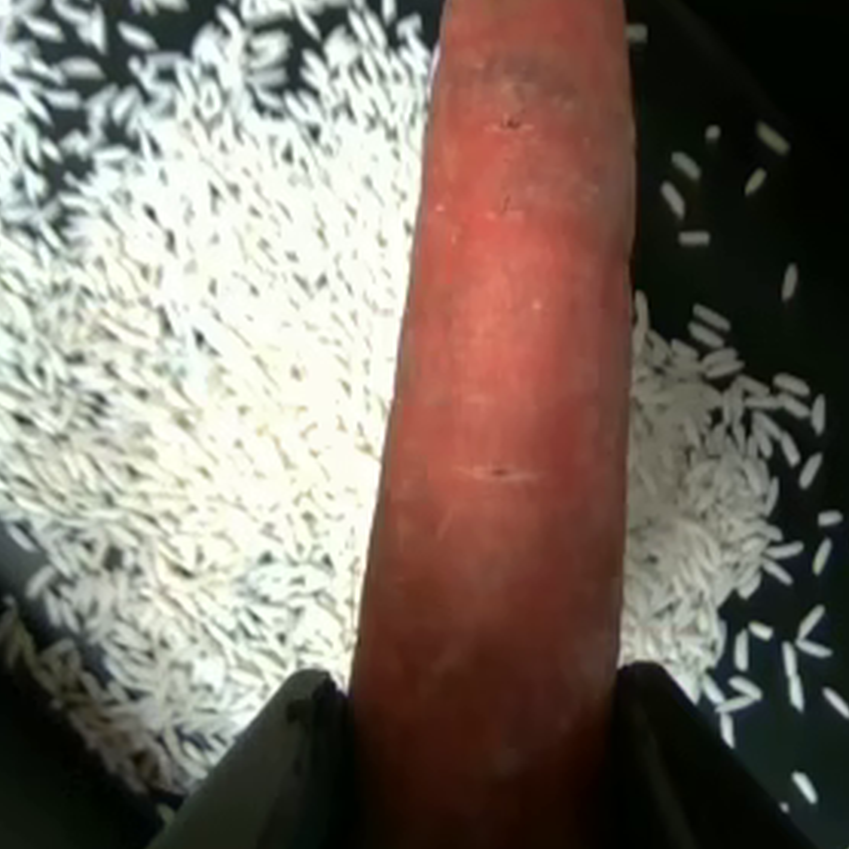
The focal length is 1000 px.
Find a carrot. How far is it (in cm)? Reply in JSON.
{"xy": [490, 627], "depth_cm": 7.9}
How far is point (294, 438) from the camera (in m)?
0.172
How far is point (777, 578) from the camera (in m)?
0.178
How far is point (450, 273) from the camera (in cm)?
9.0
